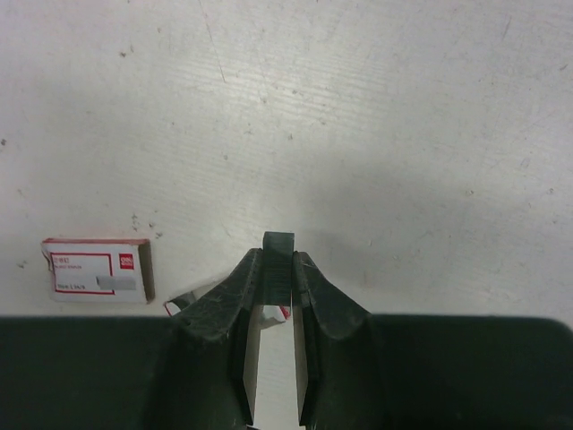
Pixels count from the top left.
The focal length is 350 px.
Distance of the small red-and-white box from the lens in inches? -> 9
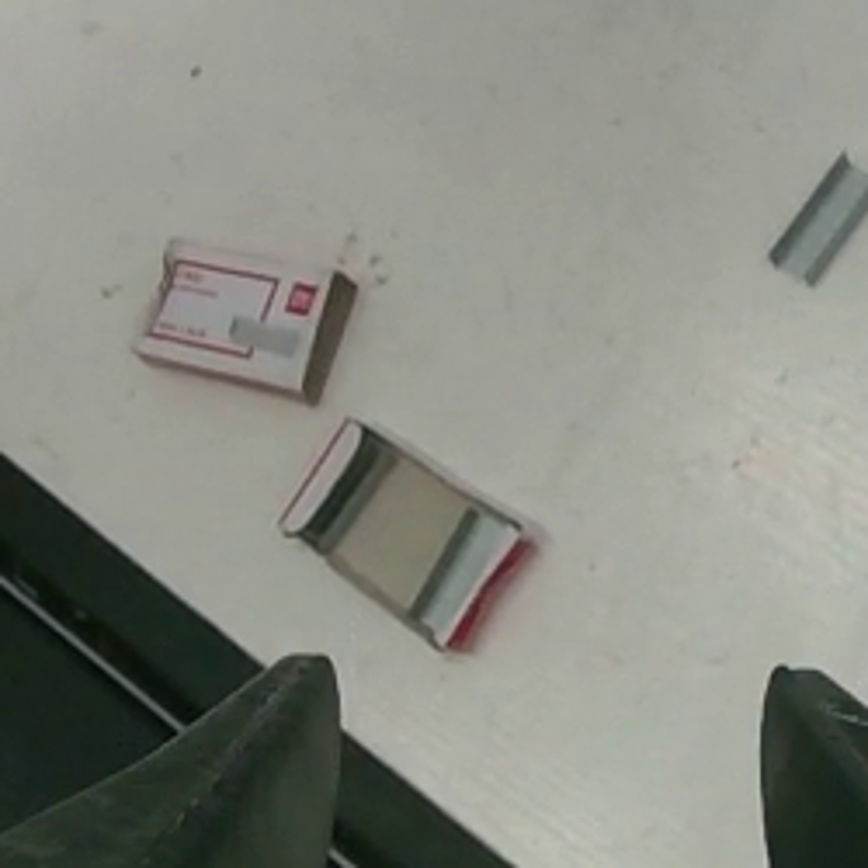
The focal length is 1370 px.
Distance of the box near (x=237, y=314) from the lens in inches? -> 16
